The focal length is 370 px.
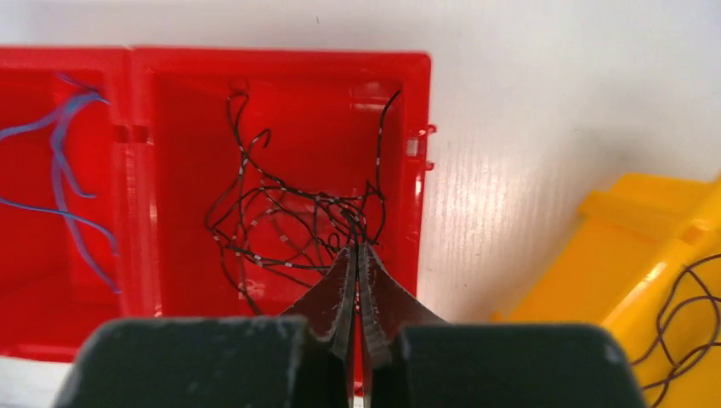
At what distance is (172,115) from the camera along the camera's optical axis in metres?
0.16

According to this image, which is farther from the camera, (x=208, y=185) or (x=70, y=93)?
(x=70, y=93)

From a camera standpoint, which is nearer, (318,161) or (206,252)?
(206,252)

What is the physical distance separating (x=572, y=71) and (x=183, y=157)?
0.677 feet

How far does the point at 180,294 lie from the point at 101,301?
0.391 feet

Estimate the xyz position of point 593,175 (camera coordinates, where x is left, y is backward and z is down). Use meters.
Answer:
(-0.133, -0.205, -0.016)

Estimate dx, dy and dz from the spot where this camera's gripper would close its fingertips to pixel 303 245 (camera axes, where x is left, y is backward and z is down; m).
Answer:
(0.032, -0.079, 0.008)

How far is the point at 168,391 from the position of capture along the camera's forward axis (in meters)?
0.03

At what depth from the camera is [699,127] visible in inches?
7.71

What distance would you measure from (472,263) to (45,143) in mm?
268

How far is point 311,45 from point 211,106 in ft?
0.22

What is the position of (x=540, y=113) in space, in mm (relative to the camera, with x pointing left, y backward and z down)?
(-102, -203, -50)

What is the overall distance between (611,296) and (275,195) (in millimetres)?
178

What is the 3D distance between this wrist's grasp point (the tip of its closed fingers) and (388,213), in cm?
7.2

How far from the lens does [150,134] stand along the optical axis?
14.8 cm

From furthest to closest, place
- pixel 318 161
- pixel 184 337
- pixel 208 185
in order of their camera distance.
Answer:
pixel 318 161 > pixel 208 185 > pixel 184 337

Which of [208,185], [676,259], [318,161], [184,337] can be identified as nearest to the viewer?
[184,337]

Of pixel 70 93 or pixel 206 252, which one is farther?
pixel 70 93

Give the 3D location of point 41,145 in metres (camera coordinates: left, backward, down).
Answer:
(0.190, -0.219, -0.034)

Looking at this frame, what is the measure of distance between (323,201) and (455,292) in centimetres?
9.9

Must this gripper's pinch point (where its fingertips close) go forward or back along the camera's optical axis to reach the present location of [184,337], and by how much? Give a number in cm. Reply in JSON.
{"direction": "back", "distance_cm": 11.8}

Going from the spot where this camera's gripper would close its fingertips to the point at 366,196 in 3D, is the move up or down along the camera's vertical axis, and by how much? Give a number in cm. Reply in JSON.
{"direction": "up", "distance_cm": 2.2}

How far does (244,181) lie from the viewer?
0.739 ft

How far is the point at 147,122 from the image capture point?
0.482ft

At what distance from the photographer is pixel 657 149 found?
0.655 feet

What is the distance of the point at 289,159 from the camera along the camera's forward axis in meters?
0.22

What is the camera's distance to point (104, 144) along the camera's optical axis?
23.0 centimetres
